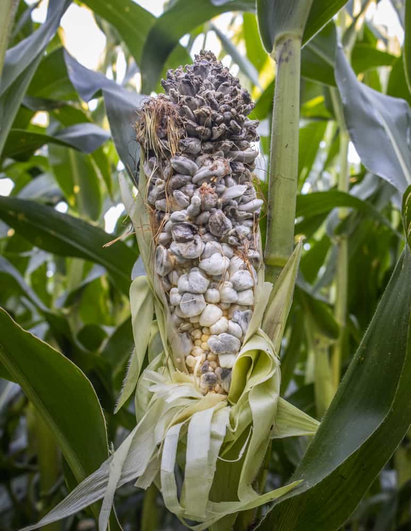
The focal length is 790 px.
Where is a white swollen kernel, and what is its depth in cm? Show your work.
Position in the image: (162, 261)
Opposite edges: (160, 245), (164, 276)
Span in pixels = √((164 − 160)² + (276 − 245)²) = 31 px
Actual span ≈ 1.9 cm
Depth = focal length × actual span ÷ span in pixels = 790 × 1.9 ÷ 31 = 48.4 cm
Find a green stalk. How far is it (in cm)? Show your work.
Position in the image: (341, 245)
Opposite edges: (335, 387), (337, 92)
Span in pixels = √((337 − 335)² + (387 − 92)²) = 295 px
Actual span ≈ 32.3 cm
Depth = focal length × actual span ÷ span in pixels = 790 × 32.3 ÷ 295 = 86.5 cm
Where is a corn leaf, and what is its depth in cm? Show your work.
Position in the image: (115, 109)
Opposite edges: (65, 50), (137, 181)
Span in pixels = √((137 − 65)² + (181 − 50)²) = 149 px
Actual span ≈ 12.3 cm
Depth = focal length × actual span ÷ span in pixels = 790 × 12.3 ÷ 149 = 65.2 cm
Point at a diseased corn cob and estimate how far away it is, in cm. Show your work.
Position in the image: (203, 214)
Opposite edges: (195, 57), (217, 392)
Span in pixels = √((217 − 195)² + (392 − 57)²) = 336 px
Actual span ≈ 20.3 cm
Depth = focal length × actual span ÷ span in pixels = 790 × 20.3 ÷ 336 = 47.7 cm
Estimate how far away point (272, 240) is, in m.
0.502
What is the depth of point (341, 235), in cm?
87.3
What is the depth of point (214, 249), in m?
0.471
